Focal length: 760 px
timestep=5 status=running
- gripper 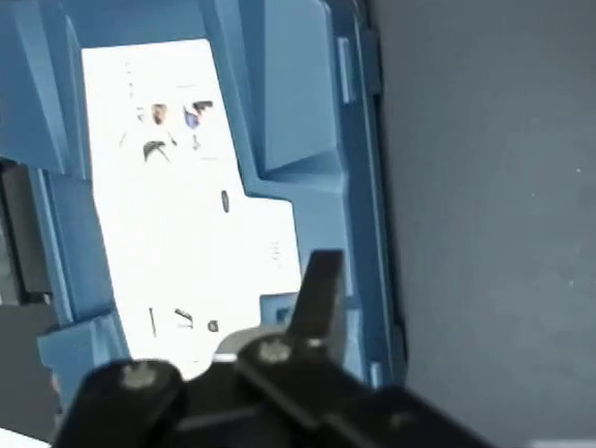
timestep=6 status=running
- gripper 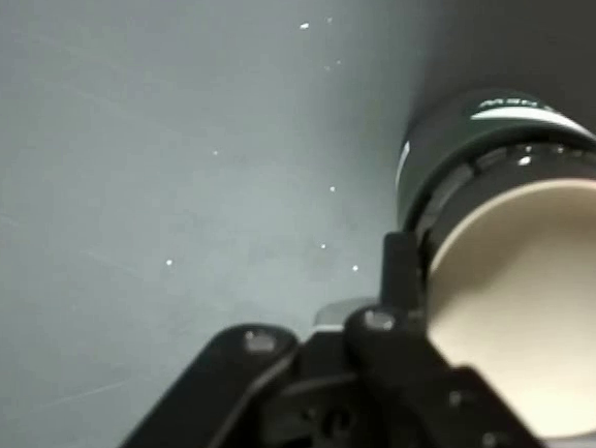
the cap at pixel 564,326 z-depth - 144 millimetres.
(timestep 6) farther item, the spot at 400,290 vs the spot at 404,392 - The spot at 400,290.
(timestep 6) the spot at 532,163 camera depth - 151 millimetres.
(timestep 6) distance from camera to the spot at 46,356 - 296 millimetres.
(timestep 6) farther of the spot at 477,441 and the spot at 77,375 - The spot at 77,375.
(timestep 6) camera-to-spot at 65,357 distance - 296 millimetres.
